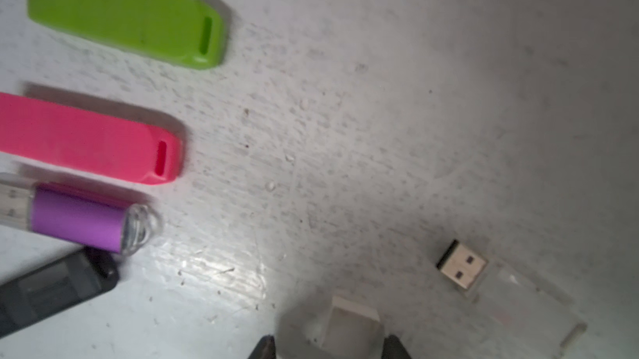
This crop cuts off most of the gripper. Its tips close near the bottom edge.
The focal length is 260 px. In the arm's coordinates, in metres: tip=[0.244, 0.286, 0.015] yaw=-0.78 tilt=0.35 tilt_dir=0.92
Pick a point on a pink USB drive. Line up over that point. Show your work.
Pink USB drive: at (66, 136)
Where the gripper would land: (330, 346)
Gap right in the image ≈ -0.083 m
Gap up in the image ≈ 0.070 m
Image right, in the arm's axes = (cos(yaw), sin(yaw)) = (cos(-0.78), sin(-0.78)) = (0.711, -0.703)
Image up, in the arm's axes = (-sin(yaw), cos(yaw)) = (0.703, 0.711)
Move = gap right × image right + gap up × image up = -0.083 × (0.711, -0.703) + 0.070 × (0.703, 0.711) = (-0.010, 0.108) m
New position = tip + move = (0.244, 0.286) + (-0.010, 0.108) = (0.234, 0.394) m
Length of the move = √((-0.010)² + 0.108²) = 0.108 m
Lined up before the move (within 0.02 m)? 0.108 ≥ 0.02, so no
